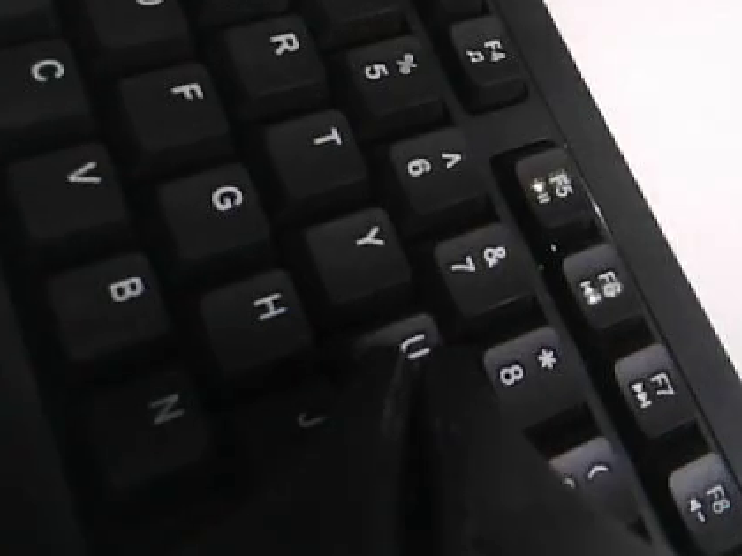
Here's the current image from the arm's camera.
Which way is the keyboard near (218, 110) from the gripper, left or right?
left
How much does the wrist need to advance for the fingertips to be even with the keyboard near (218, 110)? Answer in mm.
~40 millimetres
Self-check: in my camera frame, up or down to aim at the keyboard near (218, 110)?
up
